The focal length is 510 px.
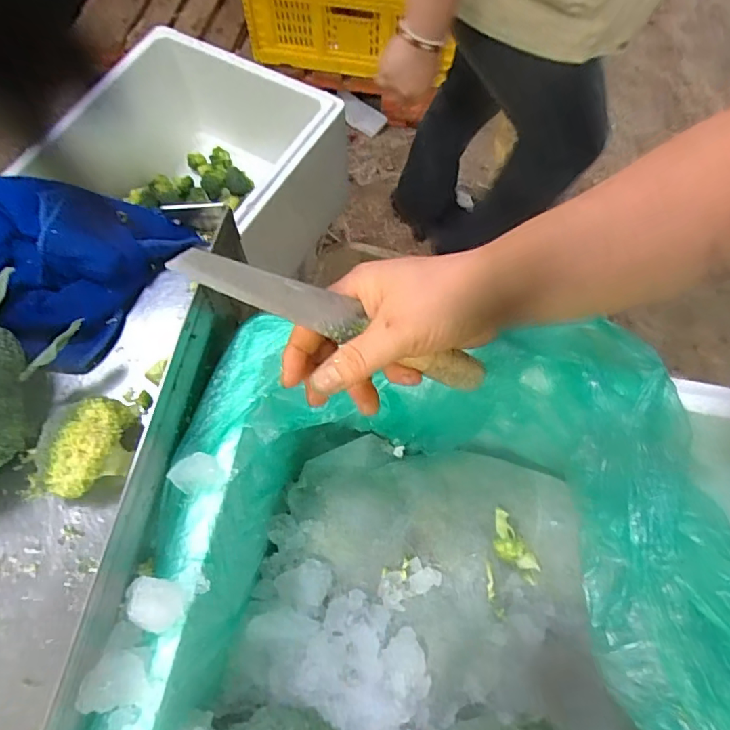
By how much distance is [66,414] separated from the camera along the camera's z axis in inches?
12.57

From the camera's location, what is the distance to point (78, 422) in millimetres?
314

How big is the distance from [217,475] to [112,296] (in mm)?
165

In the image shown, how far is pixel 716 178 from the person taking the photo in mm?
281

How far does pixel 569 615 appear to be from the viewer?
432mm

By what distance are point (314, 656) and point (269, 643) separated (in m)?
0.042

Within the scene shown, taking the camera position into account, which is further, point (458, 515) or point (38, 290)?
point (458, 515)

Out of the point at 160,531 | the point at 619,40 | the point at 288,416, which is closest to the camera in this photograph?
the point at 160,531

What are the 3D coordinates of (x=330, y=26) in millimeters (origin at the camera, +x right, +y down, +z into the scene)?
(-110, -1065, 1610)

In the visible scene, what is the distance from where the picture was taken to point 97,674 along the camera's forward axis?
29.1 centimetres

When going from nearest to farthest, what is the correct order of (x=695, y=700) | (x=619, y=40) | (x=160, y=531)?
(x=695, y=700)
(x=160, y=531)
(x=619, y=40)

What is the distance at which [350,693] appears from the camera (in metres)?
0.417

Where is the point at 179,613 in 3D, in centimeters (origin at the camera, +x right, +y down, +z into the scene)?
(-11.3, 15.2, 31.4)

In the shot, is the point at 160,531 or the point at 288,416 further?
the point at 288,416

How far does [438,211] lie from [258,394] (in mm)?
1230

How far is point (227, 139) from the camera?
1.351 metres

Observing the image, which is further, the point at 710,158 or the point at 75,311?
the point at 75,311

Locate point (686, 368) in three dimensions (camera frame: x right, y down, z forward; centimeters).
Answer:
(30.5, 0.4, 48.5)

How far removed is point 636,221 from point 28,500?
418 mm

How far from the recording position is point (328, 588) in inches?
17.92

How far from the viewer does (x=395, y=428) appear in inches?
19.07

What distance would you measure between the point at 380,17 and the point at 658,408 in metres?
1.615

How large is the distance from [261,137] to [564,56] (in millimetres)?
805
